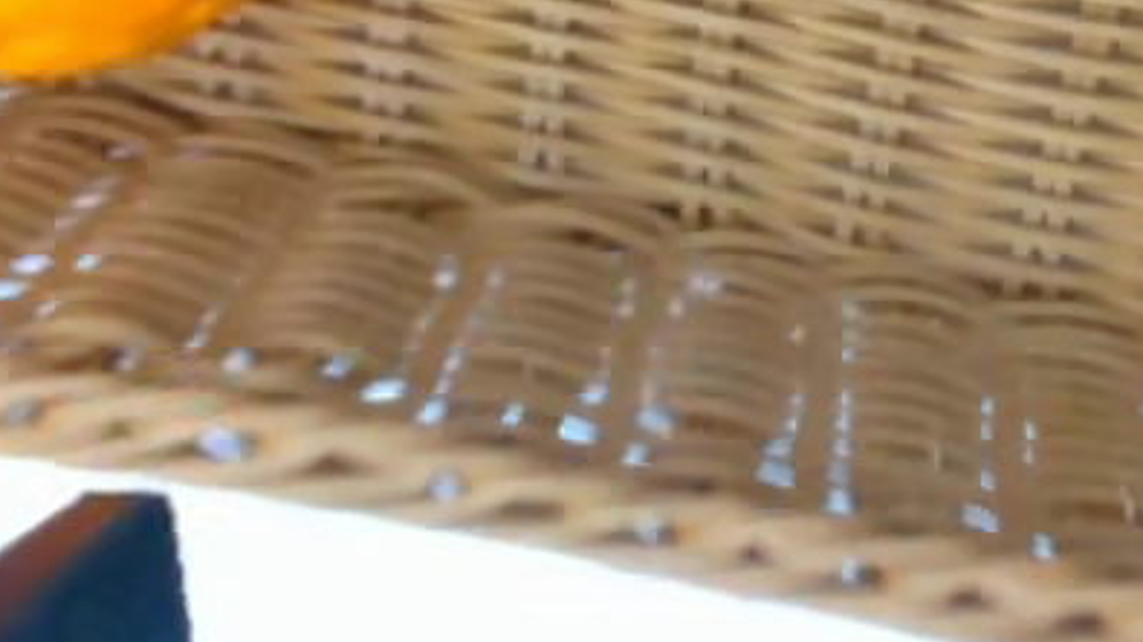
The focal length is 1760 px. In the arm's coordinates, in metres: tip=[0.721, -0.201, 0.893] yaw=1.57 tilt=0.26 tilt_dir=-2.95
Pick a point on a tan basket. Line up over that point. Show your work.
Tan basket: pixel (826, 151)
Spot straight below the gripper: (834, 183)
Offset right in the image ≈ -0.001 m
Offset up in the image ≈ 0.005 m
Image right, in the arm's axes = (cos(yaw), sin(yaw)) = (cos(1.57), sin(1.57)) = (0.001, 1.000)
Image up, in the arm's axes = (-sin(yaw), cos(yaw)) = (-1.000, 0.001)
Move = offset right × image right + offset up × image up = -0.001 × (0.001, 1.000) + 0.005 × (-1.000, 0.001) = (-0.005, -0.001) m
New position = tip + move = (0.721, -0.201) + (-0.005, -0.001) = (0.716, -0.202) m
Distance to move = √((-0.005)² + (-0.001)²) = 0.005 m
Already lined up (within 0.02 m)? 0.005 < 0.02, so yes
